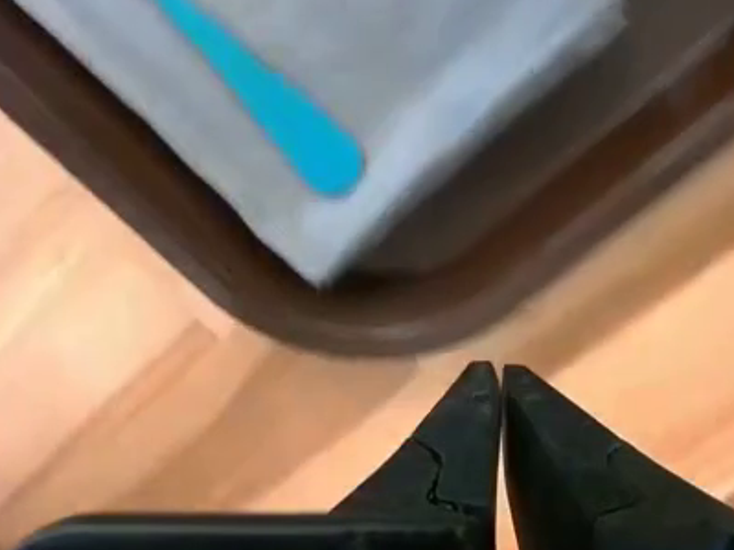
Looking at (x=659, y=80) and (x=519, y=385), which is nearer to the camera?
(x=519, y=385)

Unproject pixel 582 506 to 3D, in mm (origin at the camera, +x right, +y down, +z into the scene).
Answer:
(22, 24, 58)

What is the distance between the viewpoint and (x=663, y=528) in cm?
5.2

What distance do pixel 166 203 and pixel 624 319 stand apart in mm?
151

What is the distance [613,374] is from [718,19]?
4.64 inches

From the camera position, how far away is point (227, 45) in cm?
16.8

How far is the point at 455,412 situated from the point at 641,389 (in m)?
0.151

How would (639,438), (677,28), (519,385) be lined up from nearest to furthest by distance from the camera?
(519,385)
(677,28)
(639,438)

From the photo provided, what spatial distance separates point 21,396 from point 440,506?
0.229m

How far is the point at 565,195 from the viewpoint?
17.3 centimetres

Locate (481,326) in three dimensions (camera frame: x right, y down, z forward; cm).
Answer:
(3.6, 1.6, 18.3)

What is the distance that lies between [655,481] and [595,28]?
0.424 ft

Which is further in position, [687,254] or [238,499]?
[238,499]

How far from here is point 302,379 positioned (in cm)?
22.2

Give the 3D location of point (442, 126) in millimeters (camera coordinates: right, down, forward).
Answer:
(21, -41, 163)

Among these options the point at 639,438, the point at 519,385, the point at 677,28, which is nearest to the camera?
the point at 519,385

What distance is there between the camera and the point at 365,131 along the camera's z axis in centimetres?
16.9

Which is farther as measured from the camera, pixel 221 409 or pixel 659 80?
pixel 221 409

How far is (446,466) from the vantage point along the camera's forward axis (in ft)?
0.220

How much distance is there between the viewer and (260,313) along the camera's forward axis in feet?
0.620

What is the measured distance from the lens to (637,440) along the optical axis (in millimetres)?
212

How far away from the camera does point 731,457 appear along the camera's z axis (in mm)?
209

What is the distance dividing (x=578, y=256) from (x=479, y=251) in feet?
0.101
